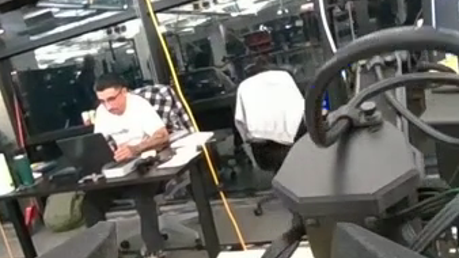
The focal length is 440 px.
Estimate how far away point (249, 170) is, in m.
3.624
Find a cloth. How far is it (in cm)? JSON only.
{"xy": [171, 116], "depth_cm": 299.1}
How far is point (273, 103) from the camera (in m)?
3.245
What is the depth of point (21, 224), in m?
2.971
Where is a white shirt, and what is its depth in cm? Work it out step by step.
Pixel: (270, 103)
Endpoints: (269, 71), (269, 140)
Span in the image = 140 - 71 = 69 px
Physical span ≈ 51.0 cm
Depth = focal length · physical span / span in the image = 440 · 51.0 / 69 = 325.2 cm
